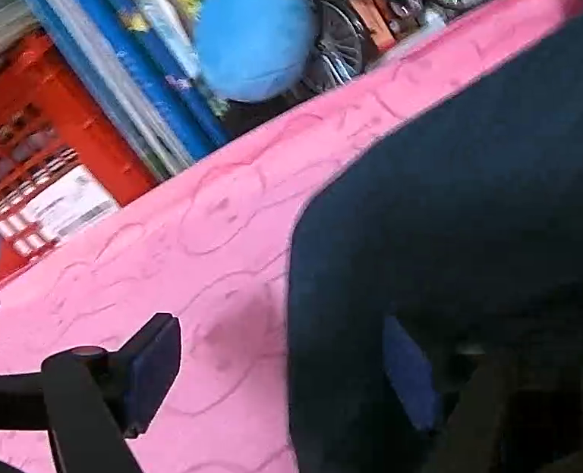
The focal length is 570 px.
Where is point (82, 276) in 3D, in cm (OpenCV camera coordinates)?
(-12.7, 2.6, 32.9)

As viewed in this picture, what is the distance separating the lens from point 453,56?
10.90 inches

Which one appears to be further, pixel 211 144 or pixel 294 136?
pixel 211 144

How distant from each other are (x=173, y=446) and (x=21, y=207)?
0.239 metres

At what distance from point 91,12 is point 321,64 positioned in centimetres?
13.9

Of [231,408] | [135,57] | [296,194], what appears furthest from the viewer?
[135,57]

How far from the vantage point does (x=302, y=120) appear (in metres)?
0.308

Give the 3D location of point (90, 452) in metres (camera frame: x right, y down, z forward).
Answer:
(-0.027, 0.030, 0.070)

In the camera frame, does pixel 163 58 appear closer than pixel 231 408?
No

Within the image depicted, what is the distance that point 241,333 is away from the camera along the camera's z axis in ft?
0.715

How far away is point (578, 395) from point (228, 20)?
25.8cm

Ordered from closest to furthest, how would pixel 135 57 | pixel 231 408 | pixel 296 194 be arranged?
pixel 231 408, pixel 296 194, pixel 135 57

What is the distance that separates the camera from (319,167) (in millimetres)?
272

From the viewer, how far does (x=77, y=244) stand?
14.05 inches

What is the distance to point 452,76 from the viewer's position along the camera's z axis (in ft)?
0.869

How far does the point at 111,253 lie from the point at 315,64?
16.3 cm

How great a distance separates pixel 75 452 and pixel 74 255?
0.303 m

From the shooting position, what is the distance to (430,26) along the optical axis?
1.076ft

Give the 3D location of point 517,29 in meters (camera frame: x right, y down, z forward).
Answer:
(0.117, -0.105, 0.263)

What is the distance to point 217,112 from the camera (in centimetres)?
34.0

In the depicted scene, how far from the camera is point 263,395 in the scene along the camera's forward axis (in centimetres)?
18.9

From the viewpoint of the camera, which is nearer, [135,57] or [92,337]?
[92,337]

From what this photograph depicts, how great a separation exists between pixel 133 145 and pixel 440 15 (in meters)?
0.209
